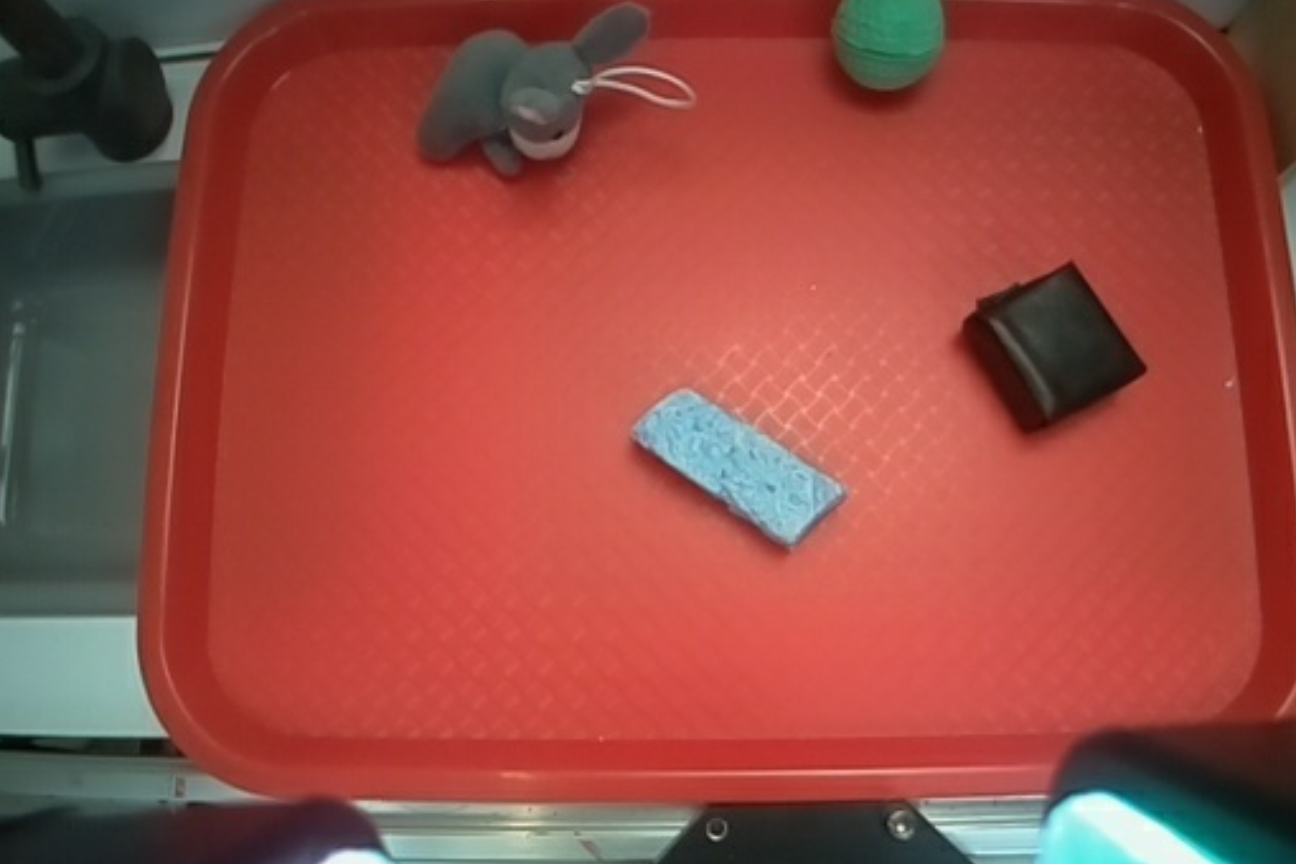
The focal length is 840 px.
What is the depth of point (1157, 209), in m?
0.322
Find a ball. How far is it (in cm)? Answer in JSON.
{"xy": [888, 26], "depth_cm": 30.5}
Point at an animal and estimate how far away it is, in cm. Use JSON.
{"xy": [532, 90], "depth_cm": 28.4}
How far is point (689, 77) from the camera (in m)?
0.325
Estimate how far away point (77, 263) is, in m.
0.320
